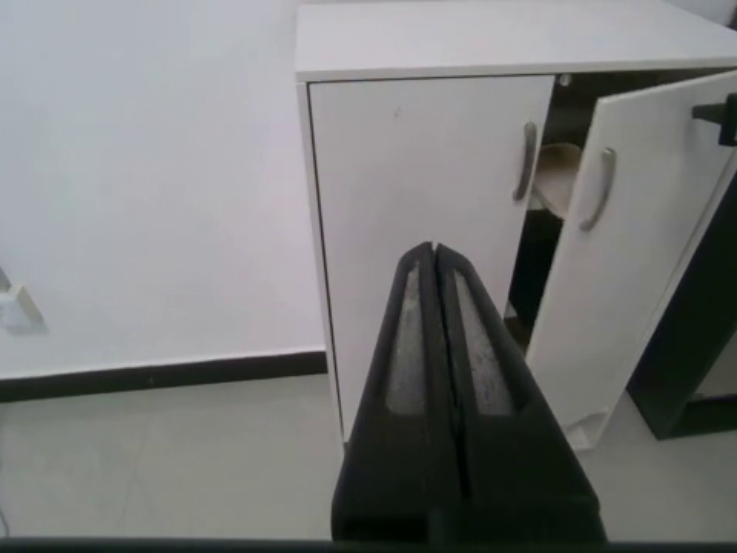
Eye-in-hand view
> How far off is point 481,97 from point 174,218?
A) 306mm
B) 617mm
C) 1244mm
B)
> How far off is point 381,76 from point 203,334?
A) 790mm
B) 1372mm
A)
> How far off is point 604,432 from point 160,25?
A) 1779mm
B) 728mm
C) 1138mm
C)
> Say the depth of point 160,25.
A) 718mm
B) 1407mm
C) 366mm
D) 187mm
A)
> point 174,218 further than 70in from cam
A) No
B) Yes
A)
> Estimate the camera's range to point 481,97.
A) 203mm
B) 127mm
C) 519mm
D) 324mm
C)
